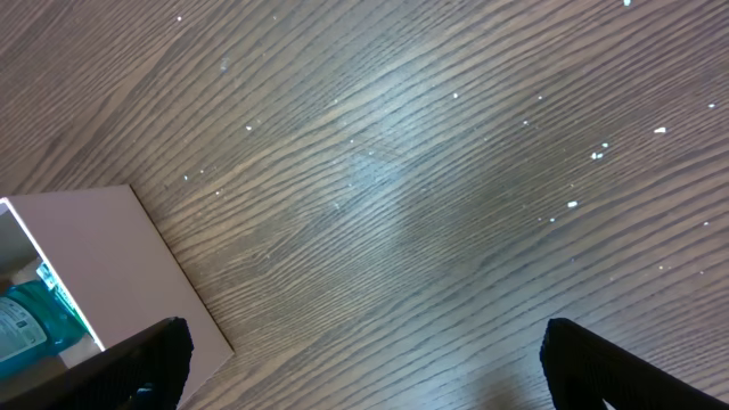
**How far is the surface at (402,131) located from the surface at (193,382)? Use a full sentence.**
The estimated distance from the surface at (193,382) to the surface at (402,131) is 10.0 in.

**how far is it the surface at (287,284) to the surface at (646,39)
Use a full sentence.**
The distance from the surface at (287,284) to the surface at (646,39) is 12.7 in.

**I'm trying to tell which is farther from the camera, the surface at (287,284) or the surface at (646,39). Use a full sentence.**
Measured from the camera, the farther of the surface at (287,284) and the surface at (646,39) is the surface at (287,284).

**Distance from camera: which is greater, the surface at (21,100) or the surface at (419,260)? Use a full sentence.**
In terms of distance to the camera, between the surface at (21,100) and the surface at (419,260) the larger belongs to the surface at (21,100).

